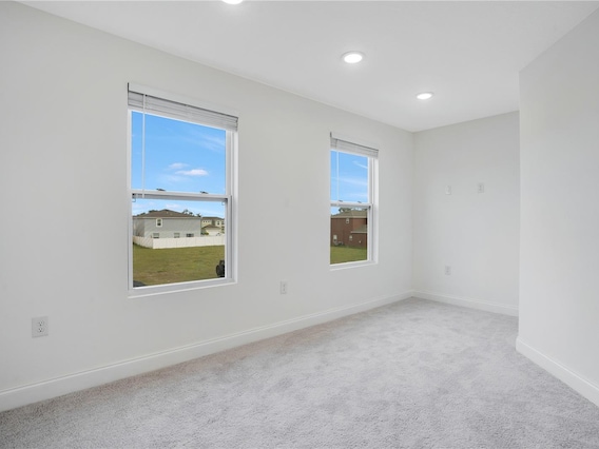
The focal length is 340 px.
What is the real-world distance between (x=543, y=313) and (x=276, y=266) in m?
2.25

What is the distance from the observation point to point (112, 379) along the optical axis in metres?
2.40

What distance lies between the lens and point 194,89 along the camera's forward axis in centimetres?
280

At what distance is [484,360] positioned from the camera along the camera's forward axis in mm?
2704

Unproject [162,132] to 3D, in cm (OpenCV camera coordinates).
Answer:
(-109, -74, 276)

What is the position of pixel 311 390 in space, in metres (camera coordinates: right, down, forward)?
(0.08, 1.10, 2.25)

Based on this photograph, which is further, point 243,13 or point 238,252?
point 238,252

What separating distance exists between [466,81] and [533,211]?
1.33 meters

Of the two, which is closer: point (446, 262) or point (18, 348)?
point (18, 348)

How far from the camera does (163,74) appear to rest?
265cm

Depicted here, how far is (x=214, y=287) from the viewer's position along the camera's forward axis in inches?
115

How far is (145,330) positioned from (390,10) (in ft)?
8.99

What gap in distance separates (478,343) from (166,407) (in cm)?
265

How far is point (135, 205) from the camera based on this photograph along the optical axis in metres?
2.61

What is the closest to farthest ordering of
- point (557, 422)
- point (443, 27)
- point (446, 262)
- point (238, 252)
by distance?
point (557, 422)
point (443, 27)
point (238, 252)
point (446, 262)

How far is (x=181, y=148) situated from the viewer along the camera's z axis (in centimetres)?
286

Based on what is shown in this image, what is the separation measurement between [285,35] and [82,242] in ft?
6.47

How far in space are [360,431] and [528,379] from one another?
4.67 ft

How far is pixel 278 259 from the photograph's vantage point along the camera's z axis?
132 inches

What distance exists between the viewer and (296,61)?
2.77 m

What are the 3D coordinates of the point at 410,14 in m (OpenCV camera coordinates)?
(0.69, -1.30, 2.09)

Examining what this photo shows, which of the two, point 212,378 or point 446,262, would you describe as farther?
point 446,262

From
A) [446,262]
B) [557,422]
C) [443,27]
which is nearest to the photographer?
[557,422]
